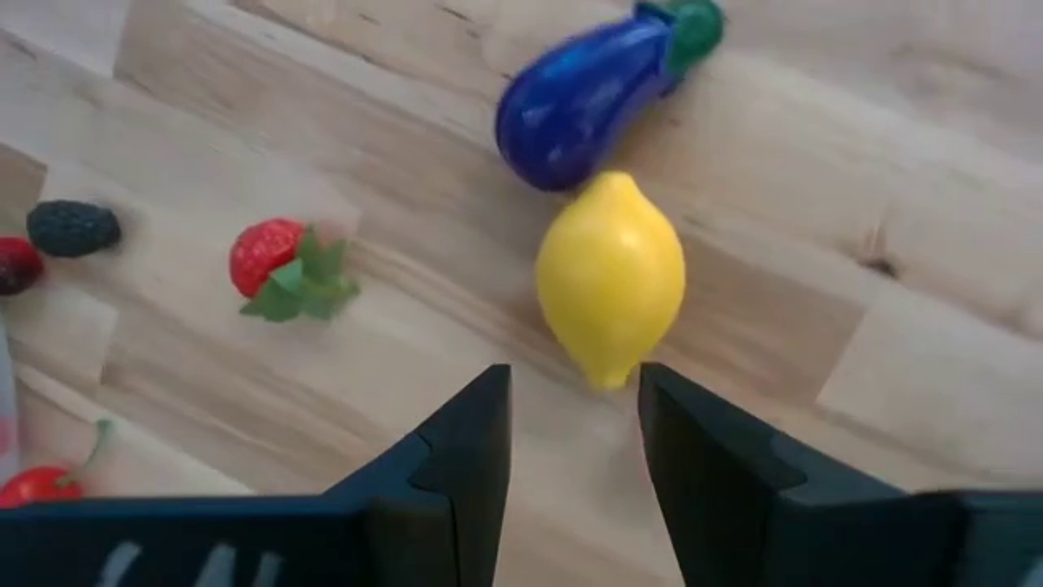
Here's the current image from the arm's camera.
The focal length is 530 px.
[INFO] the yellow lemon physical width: 4.6 cm
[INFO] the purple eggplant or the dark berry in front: The purple eggplant
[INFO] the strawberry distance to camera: 17.6 cm
